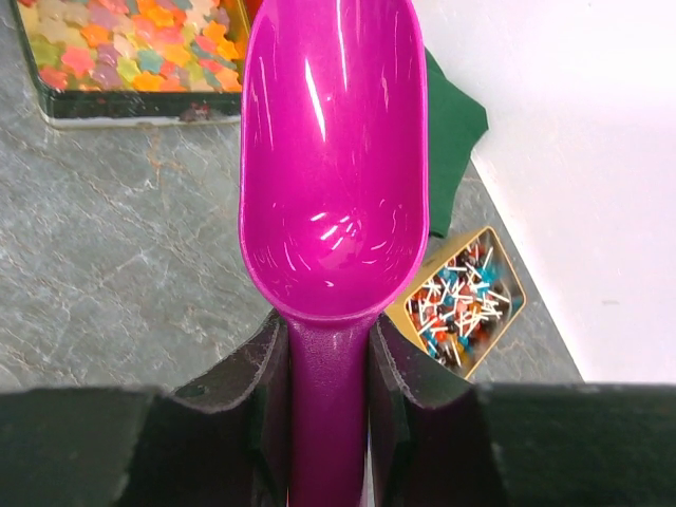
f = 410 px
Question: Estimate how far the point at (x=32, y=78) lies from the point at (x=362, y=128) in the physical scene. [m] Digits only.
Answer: 0.272

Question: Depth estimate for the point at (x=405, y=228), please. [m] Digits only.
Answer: 0.130

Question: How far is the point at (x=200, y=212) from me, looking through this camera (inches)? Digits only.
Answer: 14.3

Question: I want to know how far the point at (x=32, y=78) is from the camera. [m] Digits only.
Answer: 0.281

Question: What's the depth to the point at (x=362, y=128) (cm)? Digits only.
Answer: 13.8

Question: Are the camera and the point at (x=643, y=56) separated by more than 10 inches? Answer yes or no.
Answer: yes

